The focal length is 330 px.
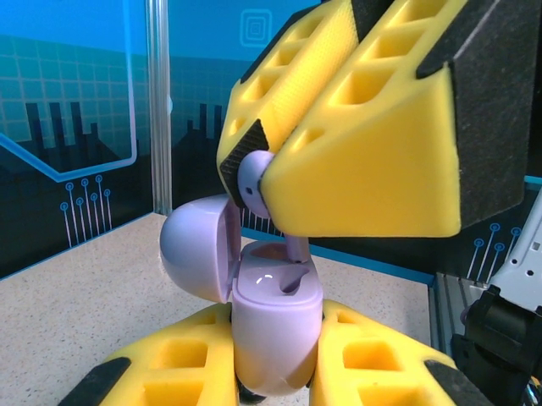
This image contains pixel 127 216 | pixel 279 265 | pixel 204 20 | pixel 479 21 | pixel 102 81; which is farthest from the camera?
pixel 127 216

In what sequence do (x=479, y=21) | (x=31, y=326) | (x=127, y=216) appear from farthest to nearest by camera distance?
1. (x=127, y=216)
2. (x=31, y=326)
3. (x=479, y=21)

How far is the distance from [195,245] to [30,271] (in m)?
0.699

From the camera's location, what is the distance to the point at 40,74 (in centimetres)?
59.5

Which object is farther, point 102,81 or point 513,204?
point 102,81

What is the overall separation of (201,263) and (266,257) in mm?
18

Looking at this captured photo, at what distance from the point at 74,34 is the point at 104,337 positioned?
569 millimetres

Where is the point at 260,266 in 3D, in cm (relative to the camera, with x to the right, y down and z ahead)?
(-0.2, 1.5, 7.5)

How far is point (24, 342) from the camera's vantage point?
44.9 cm

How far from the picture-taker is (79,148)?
69.6 cm

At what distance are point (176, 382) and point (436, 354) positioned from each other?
4.8 centimetres

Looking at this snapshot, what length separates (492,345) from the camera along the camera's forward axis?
14.57 inches

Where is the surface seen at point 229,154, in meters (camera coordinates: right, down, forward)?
(-0.010, -0.011, 0.078)

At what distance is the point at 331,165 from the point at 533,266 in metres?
0.404

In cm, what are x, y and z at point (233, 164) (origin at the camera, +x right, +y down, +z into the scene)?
(-0.9, -0.9, 7.9)

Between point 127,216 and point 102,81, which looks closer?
point 102,81

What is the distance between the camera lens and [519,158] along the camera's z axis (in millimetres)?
75

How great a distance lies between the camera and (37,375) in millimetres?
402

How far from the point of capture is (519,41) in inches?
2.42

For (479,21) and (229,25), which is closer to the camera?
(479,21)

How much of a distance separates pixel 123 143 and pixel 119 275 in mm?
345

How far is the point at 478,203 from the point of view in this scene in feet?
0.228

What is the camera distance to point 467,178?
0.064 m
